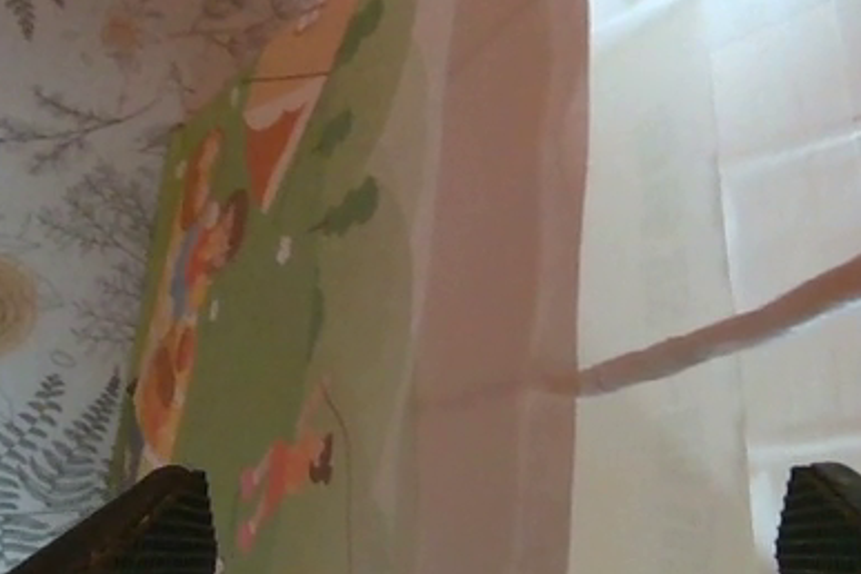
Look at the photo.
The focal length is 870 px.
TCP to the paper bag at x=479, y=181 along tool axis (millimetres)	80
